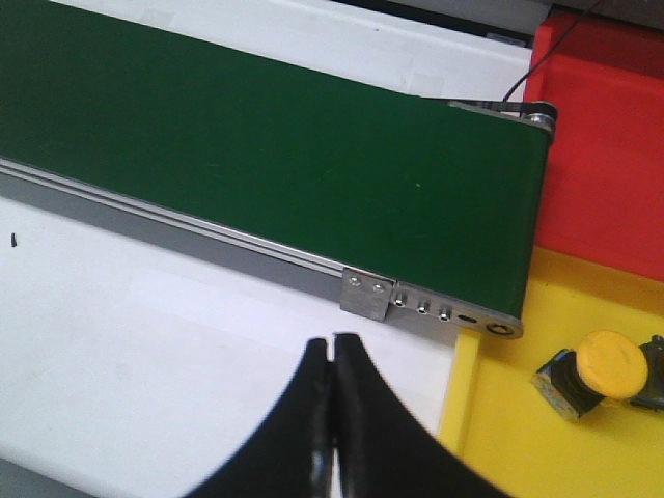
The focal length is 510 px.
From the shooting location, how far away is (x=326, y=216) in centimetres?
33.8

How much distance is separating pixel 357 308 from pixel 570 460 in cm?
16.7

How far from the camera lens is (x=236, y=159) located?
358mm

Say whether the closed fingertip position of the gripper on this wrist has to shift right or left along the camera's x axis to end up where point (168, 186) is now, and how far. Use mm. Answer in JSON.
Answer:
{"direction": "left", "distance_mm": 111}

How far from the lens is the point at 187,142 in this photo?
36.3cm

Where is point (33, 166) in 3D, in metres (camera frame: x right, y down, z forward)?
(-0.200, -0.048, 0.350)

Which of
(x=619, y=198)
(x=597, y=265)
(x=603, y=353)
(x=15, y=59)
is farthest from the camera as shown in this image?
(x=619, y=198)

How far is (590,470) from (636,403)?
5.4 centimetres

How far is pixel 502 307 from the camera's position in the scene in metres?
0.310

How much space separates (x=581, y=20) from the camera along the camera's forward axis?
469 millimetres

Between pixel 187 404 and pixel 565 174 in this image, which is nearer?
pixel 187 404

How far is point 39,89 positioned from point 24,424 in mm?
238

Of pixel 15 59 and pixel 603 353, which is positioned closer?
pixel 603 353

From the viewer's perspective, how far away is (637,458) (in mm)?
332

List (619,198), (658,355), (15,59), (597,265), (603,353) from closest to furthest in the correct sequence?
1. (603,353)
2. (658,355)
3. (597,265)
4. (15,59)
5. (619,198)

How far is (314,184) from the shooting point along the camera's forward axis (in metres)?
0.350

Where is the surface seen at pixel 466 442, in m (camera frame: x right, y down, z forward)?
(0.090, 0.135, 0.337)

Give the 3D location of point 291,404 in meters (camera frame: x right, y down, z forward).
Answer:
(-0.006, 0.027, 0.084)

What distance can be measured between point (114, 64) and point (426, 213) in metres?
0.264

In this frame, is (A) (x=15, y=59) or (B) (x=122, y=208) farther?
(A) (x=15, y=59)

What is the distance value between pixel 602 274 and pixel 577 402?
10.2 cm

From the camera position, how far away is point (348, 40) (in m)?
0.516

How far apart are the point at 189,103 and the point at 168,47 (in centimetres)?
6.1

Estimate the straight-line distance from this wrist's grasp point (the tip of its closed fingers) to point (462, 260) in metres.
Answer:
0.224

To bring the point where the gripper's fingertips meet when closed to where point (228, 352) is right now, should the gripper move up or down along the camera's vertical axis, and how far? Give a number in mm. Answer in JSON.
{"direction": "down", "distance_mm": 51}

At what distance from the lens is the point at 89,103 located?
378mm

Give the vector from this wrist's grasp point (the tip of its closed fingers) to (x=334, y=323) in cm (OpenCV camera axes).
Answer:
(0.1, 3.2, 26.2)
